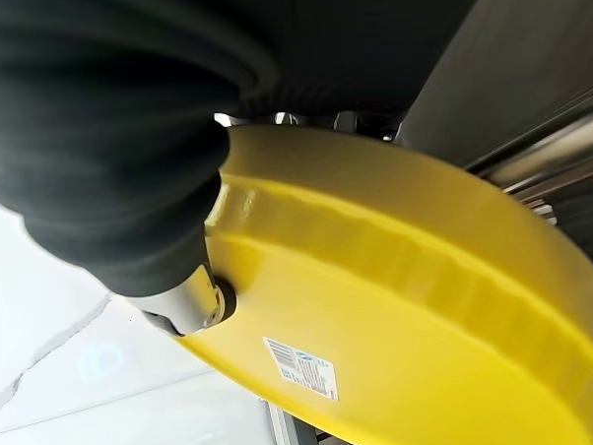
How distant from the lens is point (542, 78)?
0.099 m

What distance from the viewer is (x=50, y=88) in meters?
0.039

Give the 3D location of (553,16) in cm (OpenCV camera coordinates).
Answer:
(6.9, -5.6, 8.8)

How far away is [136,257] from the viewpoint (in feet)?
0.197

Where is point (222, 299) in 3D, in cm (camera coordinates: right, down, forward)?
(-2.7, 2.8, 11.1)

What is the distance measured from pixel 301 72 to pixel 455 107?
86 mm

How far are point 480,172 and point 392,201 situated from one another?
75 millimetres

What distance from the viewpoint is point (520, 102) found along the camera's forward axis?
10.7cm

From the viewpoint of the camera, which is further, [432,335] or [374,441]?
[374,441]

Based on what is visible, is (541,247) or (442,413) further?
(442,413)

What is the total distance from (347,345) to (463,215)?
76mm

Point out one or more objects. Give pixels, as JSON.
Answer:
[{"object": "yellow plate", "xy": [400, 314]}]

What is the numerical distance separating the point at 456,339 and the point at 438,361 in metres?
0.042

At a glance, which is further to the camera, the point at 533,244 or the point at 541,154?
the point at 541,154

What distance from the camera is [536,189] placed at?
0.386 ft

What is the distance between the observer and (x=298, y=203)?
0.078m

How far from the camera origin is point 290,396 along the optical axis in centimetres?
20.7

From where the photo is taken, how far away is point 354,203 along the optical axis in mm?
73
